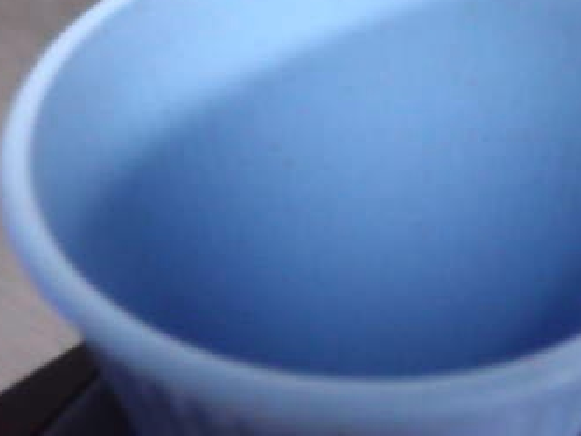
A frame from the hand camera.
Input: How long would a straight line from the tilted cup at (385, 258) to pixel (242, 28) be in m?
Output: Close to 0.049 meters.
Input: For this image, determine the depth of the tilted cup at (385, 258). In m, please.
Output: Close to 0.139 meters.
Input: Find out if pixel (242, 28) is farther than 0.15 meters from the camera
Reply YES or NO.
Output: NO
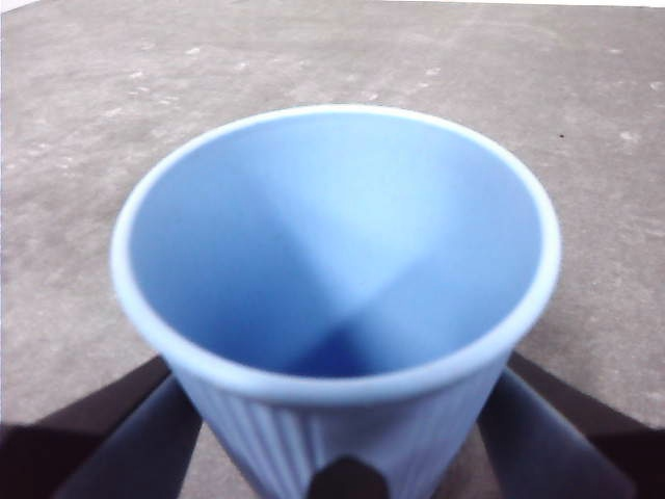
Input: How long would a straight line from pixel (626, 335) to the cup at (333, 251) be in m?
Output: Close to 0.133 meters.
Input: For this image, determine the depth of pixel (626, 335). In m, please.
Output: Close to 0.187 meters.
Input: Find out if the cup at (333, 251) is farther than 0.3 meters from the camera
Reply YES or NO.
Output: NO
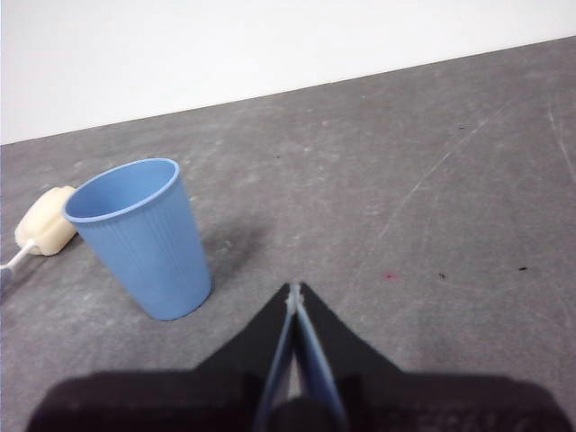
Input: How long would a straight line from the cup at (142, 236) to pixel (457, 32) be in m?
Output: Close to 0.623 meters.
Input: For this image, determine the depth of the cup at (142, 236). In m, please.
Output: Close to 0.264 meters.
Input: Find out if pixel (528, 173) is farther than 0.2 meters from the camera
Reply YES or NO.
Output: YES
